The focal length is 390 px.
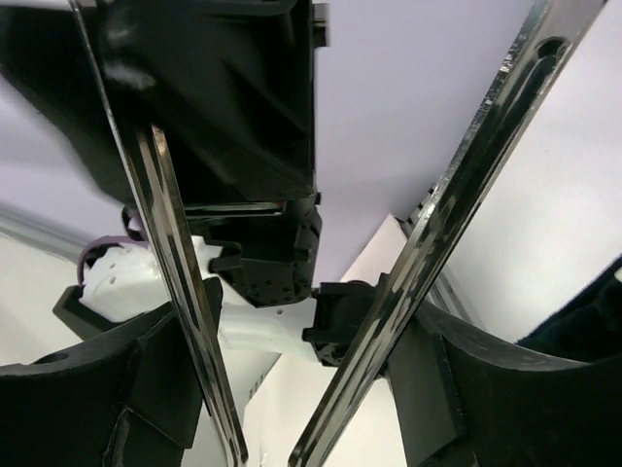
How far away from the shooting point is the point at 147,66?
2.87 inches

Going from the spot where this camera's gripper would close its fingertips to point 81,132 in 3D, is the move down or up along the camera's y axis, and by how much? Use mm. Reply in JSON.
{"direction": "up", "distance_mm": 44}

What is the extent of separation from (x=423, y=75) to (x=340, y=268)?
345mm

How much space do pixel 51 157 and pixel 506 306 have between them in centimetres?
63.2

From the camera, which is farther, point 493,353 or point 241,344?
point 241,344

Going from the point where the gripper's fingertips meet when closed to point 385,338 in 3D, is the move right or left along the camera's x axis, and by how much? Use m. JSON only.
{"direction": "right", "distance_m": 0.022}

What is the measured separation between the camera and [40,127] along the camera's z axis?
54.1 centimetres

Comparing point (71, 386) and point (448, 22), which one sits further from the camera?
point (448, 22)

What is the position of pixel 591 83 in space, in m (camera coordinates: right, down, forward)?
(0.275, -0.151, 0.375)

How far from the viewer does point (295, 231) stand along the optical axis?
0.856 feet

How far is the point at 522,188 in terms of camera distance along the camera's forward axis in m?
0.402

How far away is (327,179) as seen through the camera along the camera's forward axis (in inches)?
24.08

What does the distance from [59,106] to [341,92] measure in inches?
19.81

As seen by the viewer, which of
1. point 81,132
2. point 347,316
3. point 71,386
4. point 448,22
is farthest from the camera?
point 448,22

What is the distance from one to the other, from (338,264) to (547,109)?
401 mm

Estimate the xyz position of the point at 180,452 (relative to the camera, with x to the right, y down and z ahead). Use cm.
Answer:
(-3.6, 5.9, 10.4)

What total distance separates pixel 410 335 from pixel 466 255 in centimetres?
37.0

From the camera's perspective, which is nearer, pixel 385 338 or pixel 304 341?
pixel 385 338

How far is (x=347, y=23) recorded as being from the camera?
1.641 feet

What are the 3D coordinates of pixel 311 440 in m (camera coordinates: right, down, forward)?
(0.000, 0.058, 0.108)

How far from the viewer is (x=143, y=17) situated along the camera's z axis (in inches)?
2.78

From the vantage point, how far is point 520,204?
395 millimetres

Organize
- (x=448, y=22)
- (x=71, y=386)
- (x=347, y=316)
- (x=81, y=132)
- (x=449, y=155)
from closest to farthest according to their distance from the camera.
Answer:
1. (x=71, y=386)
2. (x=81, y=132)
3. (x=347, y=316)
4. (x=448, y=22)
5. (x=449, y=155)

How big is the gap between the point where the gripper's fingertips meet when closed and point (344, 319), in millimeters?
218

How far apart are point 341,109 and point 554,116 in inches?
10.64

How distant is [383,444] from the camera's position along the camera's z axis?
17.46 inches

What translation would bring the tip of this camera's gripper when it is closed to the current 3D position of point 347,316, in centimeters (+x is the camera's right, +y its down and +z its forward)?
(3.7, 5.5, 20.9)
